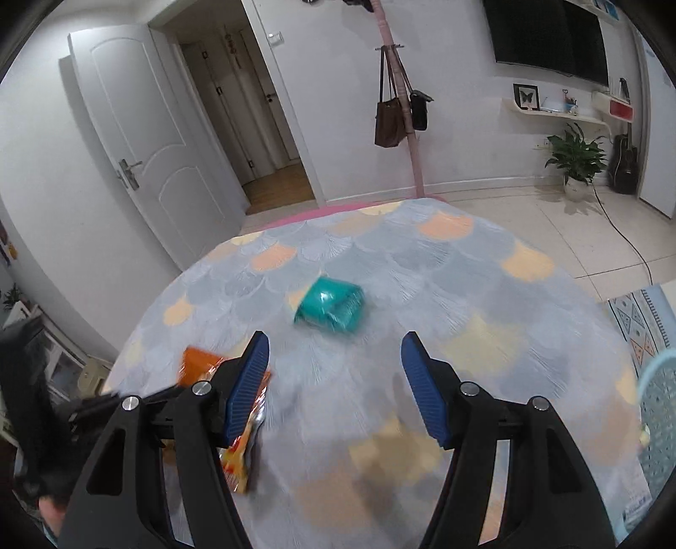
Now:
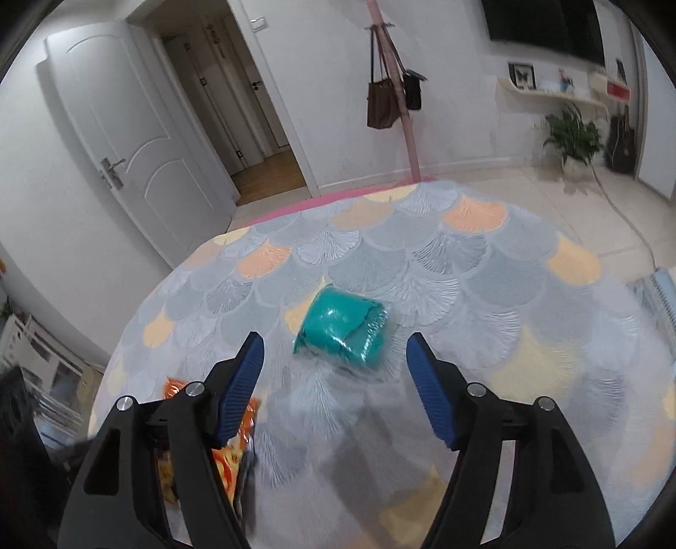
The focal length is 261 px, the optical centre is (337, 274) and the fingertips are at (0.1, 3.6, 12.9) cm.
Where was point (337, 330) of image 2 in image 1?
[327, 307]
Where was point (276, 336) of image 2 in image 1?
[281, 315]
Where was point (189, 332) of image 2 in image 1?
[207, 313]
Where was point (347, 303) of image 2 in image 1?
[336, 289]
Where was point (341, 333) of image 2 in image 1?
[330, 309]
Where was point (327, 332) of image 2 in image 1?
[319, 308]
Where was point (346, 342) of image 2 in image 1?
[333, 315]
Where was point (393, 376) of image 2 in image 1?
[368, 343]
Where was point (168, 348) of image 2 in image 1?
[187, 326]
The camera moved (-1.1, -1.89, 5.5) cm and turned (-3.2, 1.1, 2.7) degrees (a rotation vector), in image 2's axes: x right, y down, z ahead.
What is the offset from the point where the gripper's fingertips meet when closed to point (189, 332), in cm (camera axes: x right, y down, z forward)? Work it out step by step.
Same point in image 1: (207, 313)
Lens distortion: too large to triangulate
Depth ≈ 21.3 cm
Right of the camera ≈ -14.0 cm
Down from the camera ≈ 5.5 cm
Offset = (right, down, depth) - fingertips = (-14.0, 5.5, 21.3) - (0.1, 3.6, 12.9) = (-14.1, 1.9, 8.4) cm
If I closed now, would that point be between the fingertips? no
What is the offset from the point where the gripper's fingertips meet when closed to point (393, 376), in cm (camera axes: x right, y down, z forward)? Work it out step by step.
Same point in image 1: (368, 343)
Lens distortion: too large to triangulate
Depth ≈ 13.8 cm
Right of the camera ≈ 3.2 cm
Down from the camera ≈ 5.8 cm
Offset = (right, down, depth) - fingertips = (3.2, 5.8, 13.8) - (0.1, 3.6, 12.9) = (3.1, 2.2, 0.9) cm
If I closed now, would that point be between the fingertips? no
